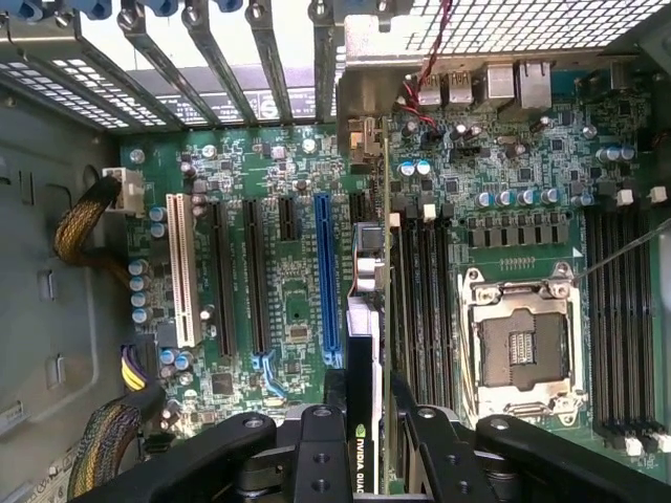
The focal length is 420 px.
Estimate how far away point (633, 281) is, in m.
0.251
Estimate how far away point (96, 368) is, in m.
0.213
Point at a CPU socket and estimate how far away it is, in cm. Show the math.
Position in the image: (520, 325)
Endpoints: (461, 351), (581, 342)
Span in the image = √((581 − 461)² + (351 − 342)²) = 120 px
True span ≈ 7.6 cm
Distance = focal length × true span / span in the image = 420 × 7.6 / 120 = 26.6 cm
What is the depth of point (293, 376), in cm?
24.6
